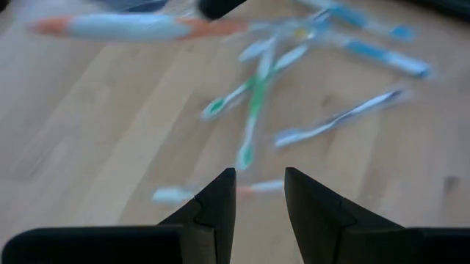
What is the depth gap between the gripper fingertips and the toothbrush near [288, 136], along the approach direction only? Roughly 17.3 cm
The toothbrush near [288, 136]: left or right of the hand? Right
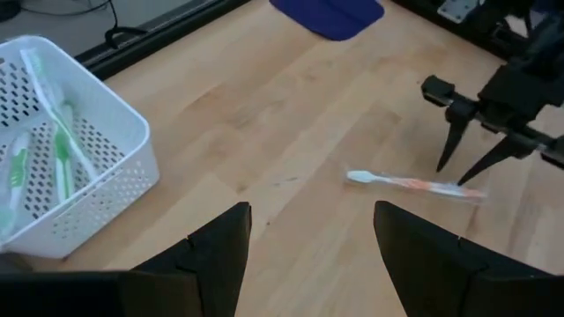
What is the depth gap between the gripper fingertips and the toothbrush near [48, 89], along the approach direction only? Roughly 20.5 cm
The toothbrush near [48, 89]: left or right of the hand? Left
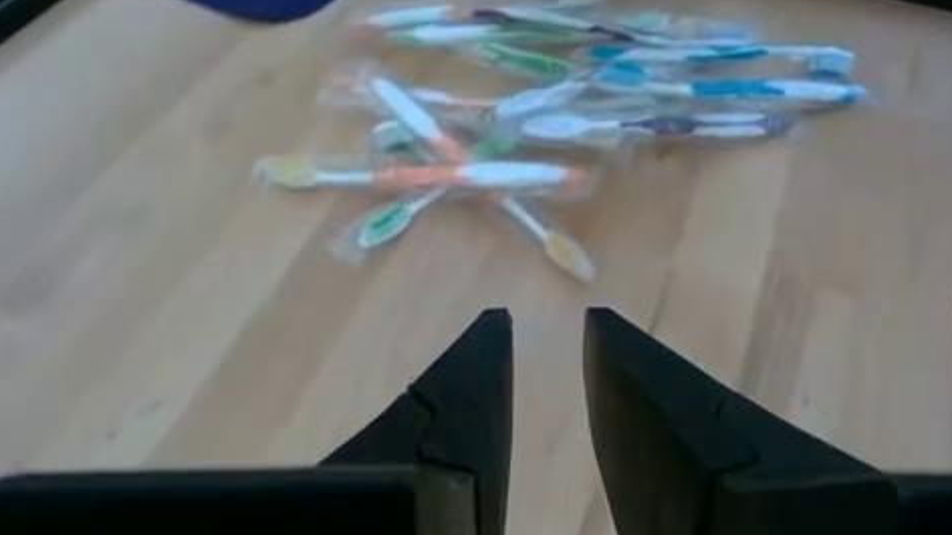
What is the depth gap between the gripper fingertips and the toothbrush near [283, 170], along the approach direction only? Roughly 27.8 cm
The toothbrush near [283, 170]: left or right of the hand? Left
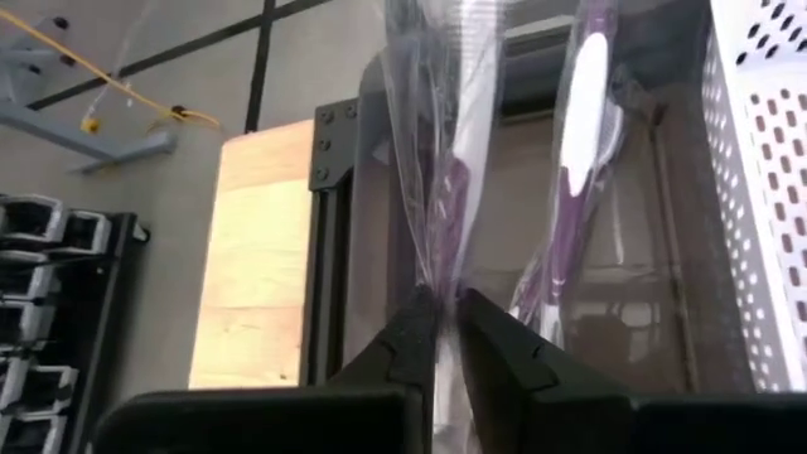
What is the depth gap between the gripper fingertips and the perforated white basket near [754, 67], along the approach direction only? Roughly 10.8 cm
The perforated white basket: left or right of the hand? Right
